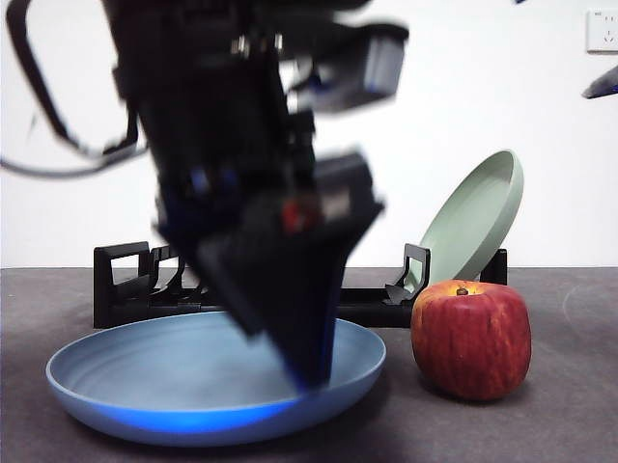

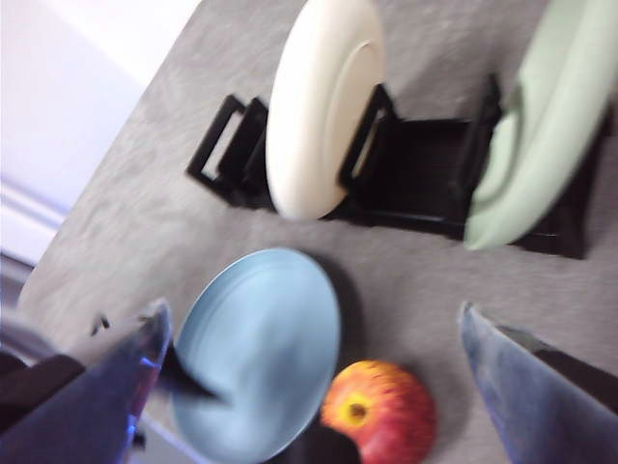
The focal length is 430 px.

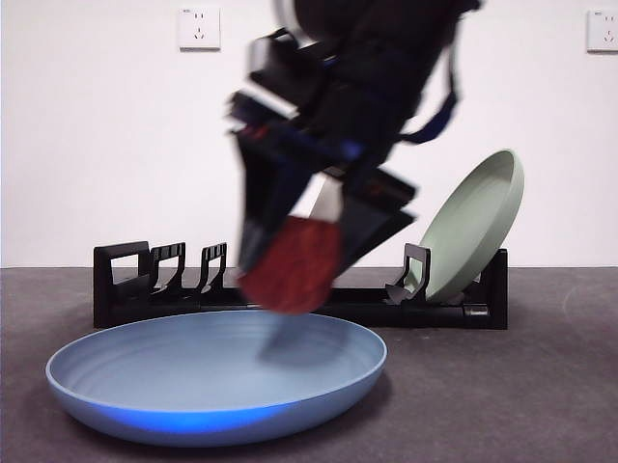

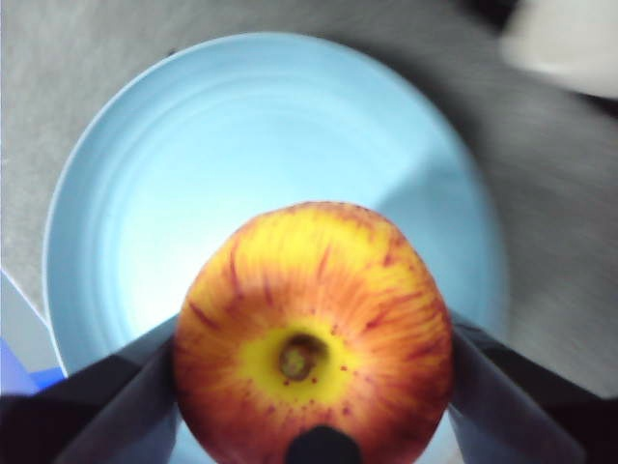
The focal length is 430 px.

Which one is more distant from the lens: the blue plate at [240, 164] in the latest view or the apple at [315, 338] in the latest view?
The blue plate

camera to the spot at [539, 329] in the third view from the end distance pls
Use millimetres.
About 299 mm

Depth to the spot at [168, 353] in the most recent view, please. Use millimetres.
About 102 mm

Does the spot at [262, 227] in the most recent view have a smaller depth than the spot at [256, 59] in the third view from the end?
Yes

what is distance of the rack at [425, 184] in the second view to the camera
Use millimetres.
About 403 mm

